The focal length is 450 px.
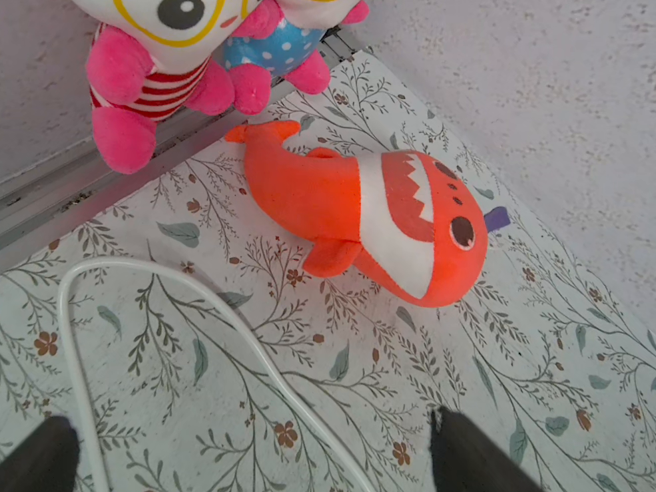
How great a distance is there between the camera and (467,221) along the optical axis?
0.328 meters

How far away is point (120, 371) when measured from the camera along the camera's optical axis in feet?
0.883

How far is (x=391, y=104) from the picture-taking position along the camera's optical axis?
1.644 ft

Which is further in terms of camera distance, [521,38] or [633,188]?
[633,188]

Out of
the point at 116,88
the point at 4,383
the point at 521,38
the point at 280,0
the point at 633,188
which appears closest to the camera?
the point at 116,88

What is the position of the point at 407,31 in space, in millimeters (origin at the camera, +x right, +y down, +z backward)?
(91, -236, -512)

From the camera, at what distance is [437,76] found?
0.525 meters

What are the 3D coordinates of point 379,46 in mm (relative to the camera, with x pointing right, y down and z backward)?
(60, -232, -538)

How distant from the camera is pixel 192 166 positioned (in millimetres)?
346

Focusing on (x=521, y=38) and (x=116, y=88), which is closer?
(x=116, y=88)

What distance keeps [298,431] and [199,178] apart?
0.187 metres

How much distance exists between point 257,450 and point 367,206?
0.538 feet

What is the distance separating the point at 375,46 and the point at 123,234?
15.23 inches

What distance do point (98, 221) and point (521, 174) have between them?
46.1 centimetres

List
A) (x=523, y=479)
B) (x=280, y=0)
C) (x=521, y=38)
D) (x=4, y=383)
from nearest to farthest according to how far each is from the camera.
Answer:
(x=523, y=479)
(x=4, y=383)
(x=280, y=0)
(x=521, y=38)

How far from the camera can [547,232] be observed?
1.752ft

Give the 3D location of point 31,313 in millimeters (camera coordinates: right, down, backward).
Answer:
(-180, 38, -255)

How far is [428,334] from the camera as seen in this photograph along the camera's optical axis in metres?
0.394

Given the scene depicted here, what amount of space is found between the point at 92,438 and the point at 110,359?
40mm

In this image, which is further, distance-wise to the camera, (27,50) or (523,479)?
(27,50)

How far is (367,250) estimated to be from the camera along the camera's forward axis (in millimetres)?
331

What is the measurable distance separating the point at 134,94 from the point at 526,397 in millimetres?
381

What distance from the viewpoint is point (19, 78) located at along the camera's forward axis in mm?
251
